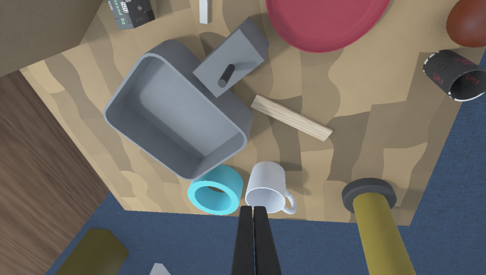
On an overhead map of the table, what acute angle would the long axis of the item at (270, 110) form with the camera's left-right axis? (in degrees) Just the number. 23
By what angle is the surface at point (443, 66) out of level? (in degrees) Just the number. 90
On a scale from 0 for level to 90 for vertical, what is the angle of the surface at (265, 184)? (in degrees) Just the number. 90
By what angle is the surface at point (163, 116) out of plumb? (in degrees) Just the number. 90
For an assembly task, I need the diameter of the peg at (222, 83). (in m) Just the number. 0.01
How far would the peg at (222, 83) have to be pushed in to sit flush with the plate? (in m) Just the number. 0.04
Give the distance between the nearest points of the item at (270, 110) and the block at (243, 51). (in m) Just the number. 0.05
